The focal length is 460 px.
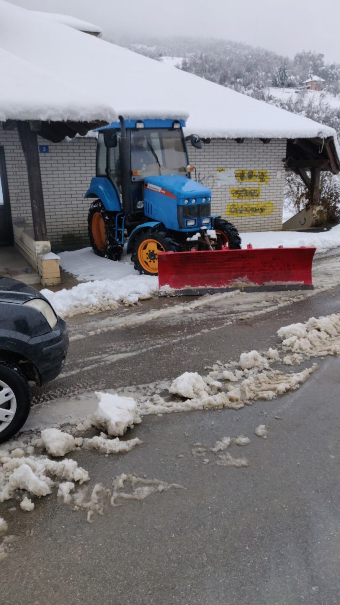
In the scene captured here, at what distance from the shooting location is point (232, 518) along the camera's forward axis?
2.71 meters

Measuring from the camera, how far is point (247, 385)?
166 inches

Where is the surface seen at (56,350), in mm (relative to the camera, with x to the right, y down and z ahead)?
(-893, 377, 3625)

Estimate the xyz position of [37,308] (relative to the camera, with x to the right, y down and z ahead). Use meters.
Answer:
(-1.04, 0.05, 3.63)

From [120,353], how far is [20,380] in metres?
1.93

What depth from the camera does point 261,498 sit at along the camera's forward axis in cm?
287

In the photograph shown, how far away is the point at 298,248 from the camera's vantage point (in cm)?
729

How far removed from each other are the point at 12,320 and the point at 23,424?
0.77m

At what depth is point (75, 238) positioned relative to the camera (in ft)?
38.7

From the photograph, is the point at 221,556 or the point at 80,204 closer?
the point at 221,556

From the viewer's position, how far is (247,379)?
4.31m

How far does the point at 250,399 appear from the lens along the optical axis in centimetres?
401

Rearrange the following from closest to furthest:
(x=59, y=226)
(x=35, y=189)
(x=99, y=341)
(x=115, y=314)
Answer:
(x=99, y=341), (x=115, y=314), (x=35, y=189), (x=59, y=226)

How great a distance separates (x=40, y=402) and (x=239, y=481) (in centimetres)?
192

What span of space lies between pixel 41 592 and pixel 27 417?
5.08 feet

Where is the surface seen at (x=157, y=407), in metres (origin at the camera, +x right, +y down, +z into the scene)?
(-0.10, 0.89, 3.90)

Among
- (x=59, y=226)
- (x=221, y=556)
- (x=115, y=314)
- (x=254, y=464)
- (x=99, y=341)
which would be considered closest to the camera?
(x=221, y=556)

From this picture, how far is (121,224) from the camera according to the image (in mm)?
9016

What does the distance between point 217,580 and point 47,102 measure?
23.1ft

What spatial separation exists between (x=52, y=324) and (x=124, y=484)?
1415 mm

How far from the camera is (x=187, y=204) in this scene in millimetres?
7762

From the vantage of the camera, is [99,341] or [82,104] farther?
[82,104]
